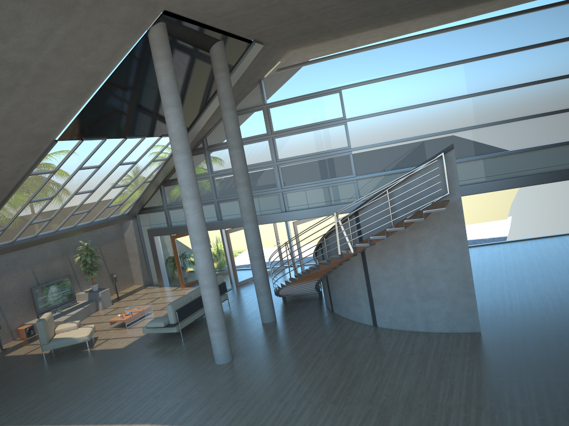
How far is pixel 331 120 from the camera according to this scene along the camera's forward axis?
14983 mm

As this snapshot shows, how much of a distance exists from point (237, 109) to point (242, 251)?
4.78 metres

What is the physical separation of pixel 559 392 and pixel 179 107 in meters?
8.02

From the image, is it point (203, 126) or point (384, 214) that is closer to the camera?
point (384, 214)

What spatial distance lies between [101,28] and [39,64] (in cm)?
124

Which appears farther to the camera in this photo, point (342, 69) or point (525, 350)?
point (342, 69)

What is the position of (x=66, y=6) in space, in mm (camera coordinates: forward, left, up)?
(7692, 3396, 3231)

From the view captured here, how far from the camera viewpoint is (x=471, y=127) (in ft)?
45.9

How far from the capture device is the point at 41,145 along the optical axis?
10712mm

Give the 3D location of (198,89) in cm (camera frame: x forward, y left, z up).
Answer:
(1318, 230, 331)

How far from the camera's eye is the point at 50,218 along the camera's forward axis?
14.3m

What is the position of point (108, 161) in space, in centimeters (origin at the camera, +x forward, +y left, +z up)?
(1352, 482, 141)

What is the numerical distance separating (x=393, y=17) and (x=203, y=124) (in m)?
6.37

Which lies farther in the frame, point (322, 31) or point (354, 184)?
point (354, 184)

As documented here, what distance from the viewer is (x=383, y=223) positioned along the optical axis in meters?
10.0

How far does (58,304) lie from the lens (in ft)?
53.1

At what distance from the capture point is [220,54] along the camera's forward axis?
38.2ft

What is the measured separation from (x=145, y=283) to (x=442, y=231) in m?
13.8

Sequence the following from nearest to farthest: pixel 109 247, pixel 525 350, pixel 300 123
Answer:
pixel 525 350 → pixel 300 123 → pixel 109 247

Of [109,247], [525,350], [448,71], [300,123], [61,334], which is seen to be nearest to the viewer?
[525,350]

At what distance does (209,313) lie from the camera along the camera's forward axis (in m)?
10.1

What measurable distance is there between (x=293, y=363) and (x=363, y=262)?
260cm

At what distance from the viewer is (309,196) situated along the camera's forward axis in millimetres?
15628
